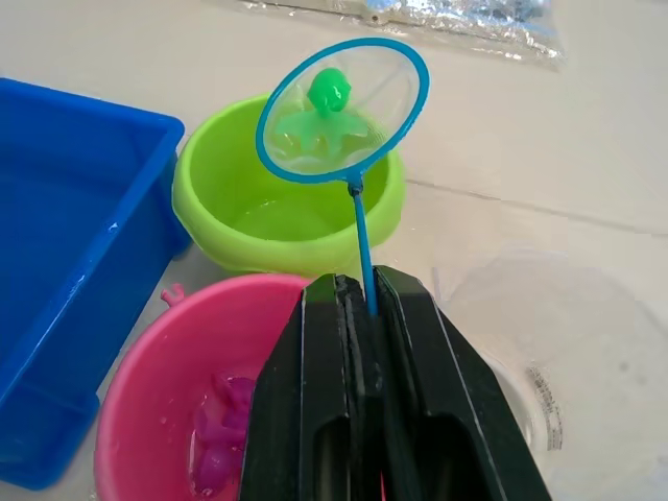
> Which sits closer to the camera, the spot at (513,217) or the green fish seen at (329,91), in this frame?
The green fish seen at (329,91).
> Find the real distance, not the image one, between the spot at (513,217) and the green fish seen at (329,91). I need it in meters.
0.204 m.
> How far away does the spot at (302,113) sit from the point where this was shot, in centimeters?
18.6 cm.
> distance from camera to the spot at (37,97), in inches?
9.3 in.
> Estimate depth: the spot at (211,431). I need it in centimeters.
19.4 cm.
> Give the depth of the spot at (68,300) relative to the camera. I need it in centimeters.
16.8 cm.
